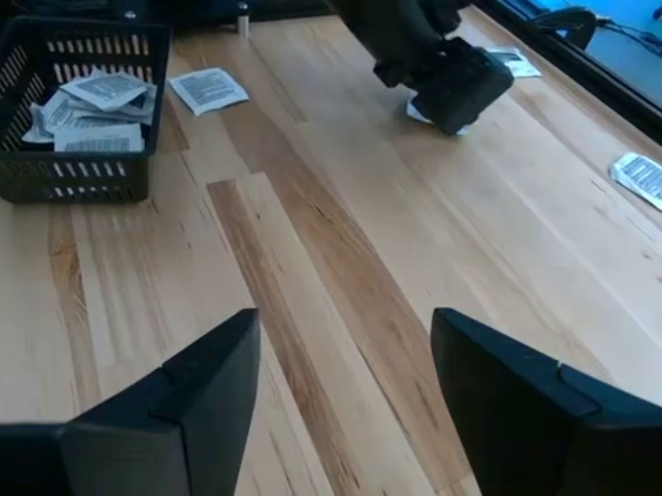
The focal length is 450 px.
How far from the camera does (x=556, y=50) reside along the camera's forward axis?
497mm

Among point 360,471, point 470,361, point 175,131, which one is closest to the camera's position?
point 470,361

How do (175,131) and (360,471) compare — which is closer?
(360,471)

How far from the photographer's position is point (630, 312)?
0.974 ft

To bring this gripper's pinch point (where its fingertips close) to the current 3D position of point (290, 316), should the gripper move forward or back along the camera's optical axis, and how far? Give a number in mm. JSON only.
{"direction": "forward", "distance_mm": 149}

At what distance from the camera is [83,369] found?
220mm

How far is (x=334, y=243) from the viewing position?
297 millimetres

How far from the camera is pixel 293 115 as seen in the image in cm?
37.6

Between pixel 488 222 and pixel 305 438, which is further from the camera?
pixel 488 222

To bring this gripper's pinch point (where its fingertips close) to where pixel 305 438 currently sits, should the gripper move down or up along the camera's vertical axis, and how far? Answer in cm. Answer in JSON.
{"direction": "down", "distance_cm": 7.5}

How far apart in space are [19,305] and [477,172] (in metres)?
0.328

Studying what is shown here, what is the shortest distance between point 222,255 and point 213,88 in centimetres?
18.0

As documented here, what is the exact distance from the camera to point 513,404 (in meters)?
0.072

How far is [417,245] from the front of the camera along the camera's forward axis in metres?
0.306

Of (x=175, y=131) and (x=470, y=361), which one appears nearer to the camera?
(x=470, y=361)

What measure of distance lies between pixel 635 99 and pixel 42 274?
1.712 ft

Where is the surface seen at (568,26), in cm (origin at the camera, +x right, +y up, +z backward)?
(26.9, 25.1, -51.3)

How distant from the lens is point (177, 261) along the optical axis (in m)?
0.269

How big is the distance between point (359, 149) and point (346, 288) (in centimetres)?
13.5

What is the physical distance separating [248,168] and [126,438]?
29.9cm

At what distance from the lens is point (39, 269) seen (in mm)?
251

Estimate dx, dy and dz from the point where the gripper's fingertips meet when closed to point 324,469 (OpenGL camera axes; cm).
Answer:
(-0.9, -8.6, -10.1)

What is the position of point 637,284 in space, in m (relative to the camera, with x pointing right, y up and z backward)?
(0.210, -0.025, -0.312)

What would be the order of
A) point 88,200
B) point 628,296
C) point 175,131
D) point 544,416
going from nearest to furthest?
point 544,416 → point 88,200 → point 628,296 → point 175,131

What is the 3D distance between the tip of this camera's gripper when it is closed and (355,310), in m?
0.159

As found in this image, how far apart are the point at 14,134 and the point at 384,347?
280mm

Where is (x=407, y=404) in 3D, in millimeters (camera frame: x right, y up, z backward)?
(40, -82, -236)
